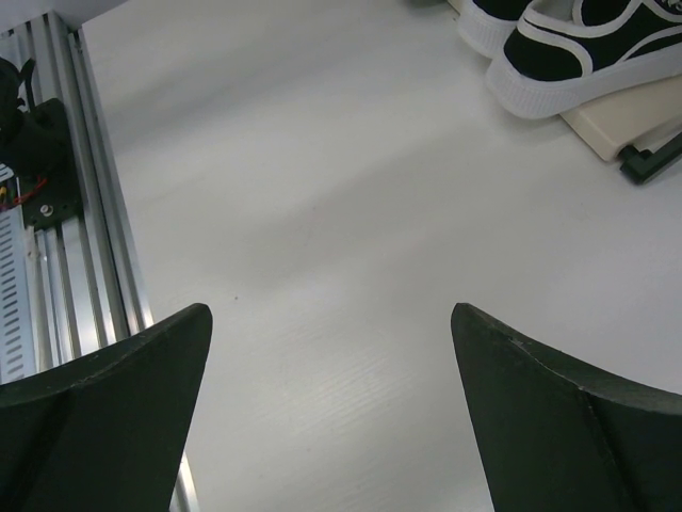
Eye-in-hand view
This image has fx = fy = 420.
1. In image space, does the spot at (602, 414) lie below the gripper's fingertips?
yes
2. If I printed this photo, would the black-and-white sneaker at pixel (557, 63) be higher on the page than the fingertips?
yes
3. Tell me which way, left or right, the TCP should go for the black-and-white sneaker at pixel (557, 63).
right
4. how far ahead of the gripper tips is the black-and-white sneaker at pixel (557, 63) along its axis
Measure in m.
0.255 meters
